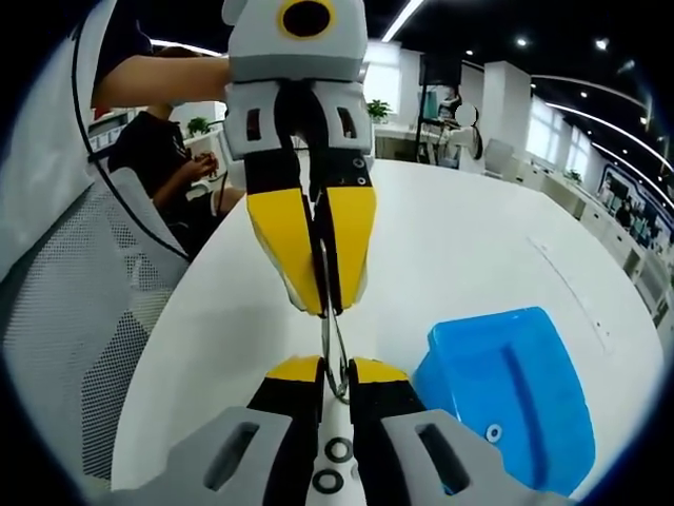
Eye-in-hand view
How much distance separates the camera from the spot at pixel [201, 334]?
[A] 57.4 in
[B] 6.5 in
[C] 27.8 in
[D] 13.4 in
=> B
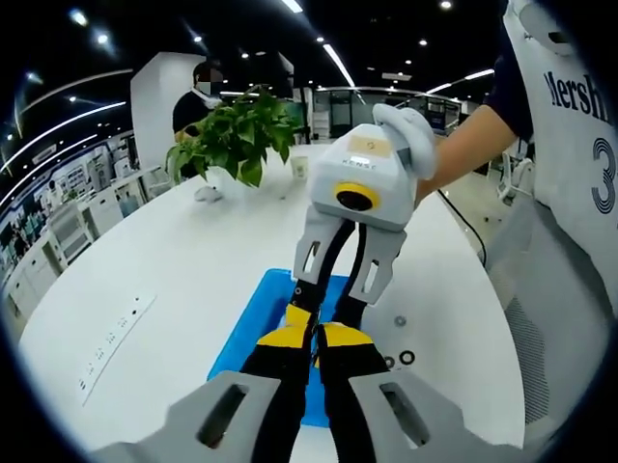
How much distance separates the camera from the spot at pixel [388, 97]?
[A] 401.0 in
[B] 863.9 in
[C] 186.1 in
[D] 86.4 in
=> C
